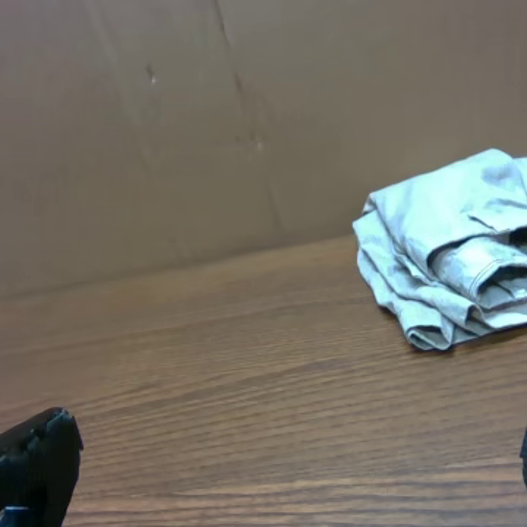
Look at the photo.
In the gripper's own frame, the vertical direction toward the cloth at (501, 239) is down.
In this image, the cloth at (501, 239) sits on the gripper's right.
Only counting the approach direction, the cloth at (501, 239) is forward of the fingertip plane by 0.314 metres.
